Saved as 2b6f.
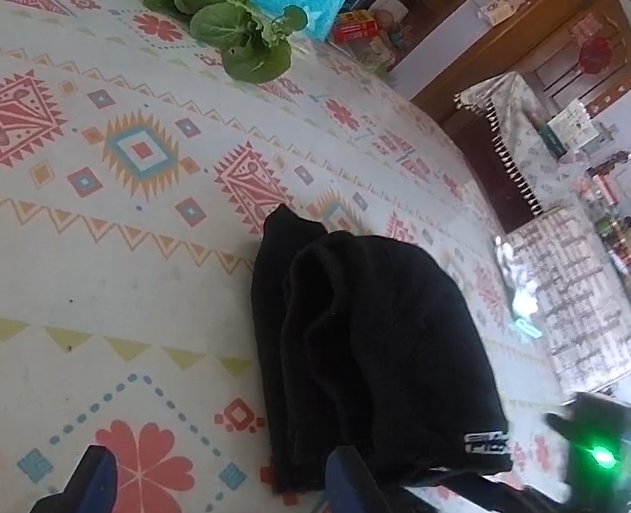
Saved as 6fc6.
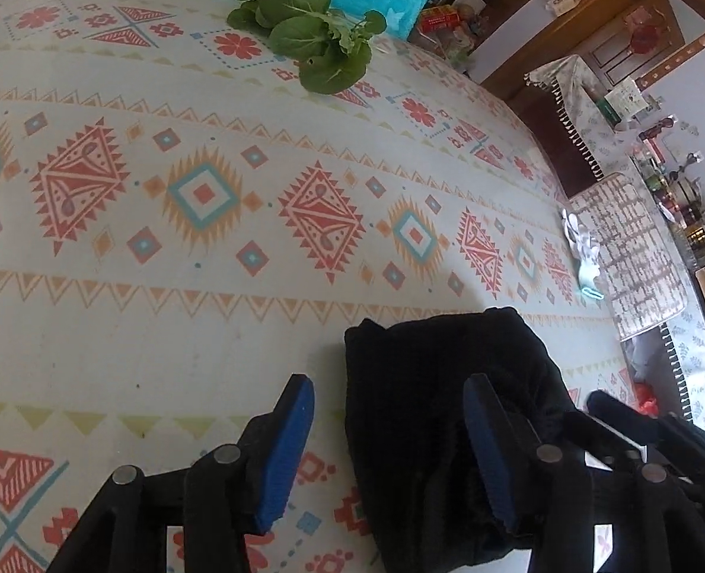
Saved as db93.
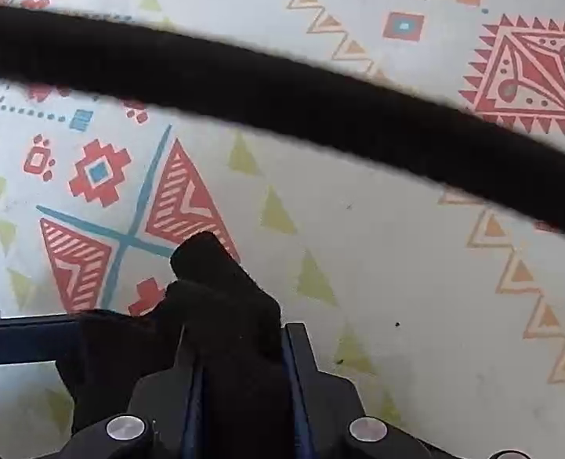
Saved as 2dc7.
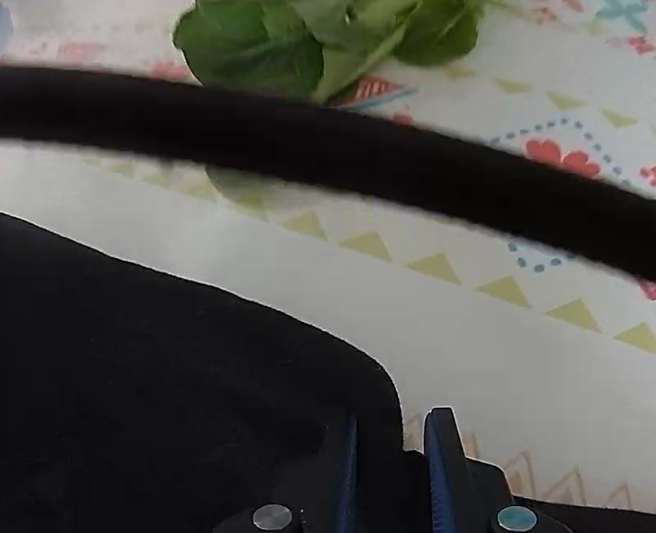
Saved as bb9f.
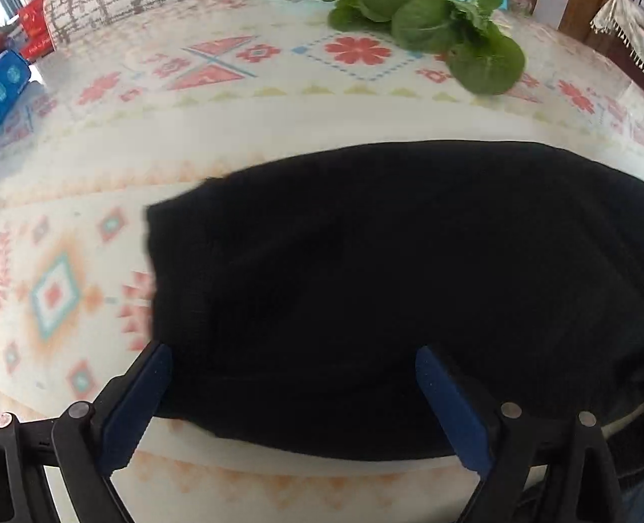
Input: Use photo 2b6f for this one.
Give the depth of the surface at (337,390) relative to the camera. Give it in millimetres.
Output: 217 mm
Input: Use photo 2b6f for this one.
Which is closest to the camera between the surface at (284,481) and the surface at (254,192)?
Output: the surface at (284,481)
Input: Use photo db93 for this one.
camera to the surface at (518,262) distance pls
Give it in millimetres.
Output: 171 mm
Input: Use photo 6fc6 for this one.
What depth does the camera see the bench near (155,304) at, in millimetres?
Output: 181 mm
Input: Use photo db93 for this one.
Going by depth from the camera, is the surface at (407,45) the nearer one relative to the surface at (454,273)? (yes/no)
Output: no
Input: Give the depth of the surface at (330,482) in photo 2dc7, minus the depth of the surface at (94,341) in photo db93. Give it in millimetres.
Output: -66 mm
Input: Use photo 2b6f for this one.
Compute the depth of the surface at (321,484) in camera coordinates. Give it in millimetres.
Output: 215 mm
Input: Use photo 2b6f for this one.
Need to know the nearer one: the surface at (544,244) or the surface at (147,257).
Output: the surface at (147,257)
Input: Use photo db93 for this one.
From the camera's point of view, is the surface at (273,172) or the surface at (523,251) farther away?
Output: the surface at (273,172)
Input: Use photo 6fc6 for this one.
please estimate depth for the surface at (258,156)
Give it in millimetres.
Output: 261 mm
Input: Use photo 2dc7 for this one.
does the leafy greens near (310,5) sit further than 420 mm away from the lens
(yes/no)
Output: no
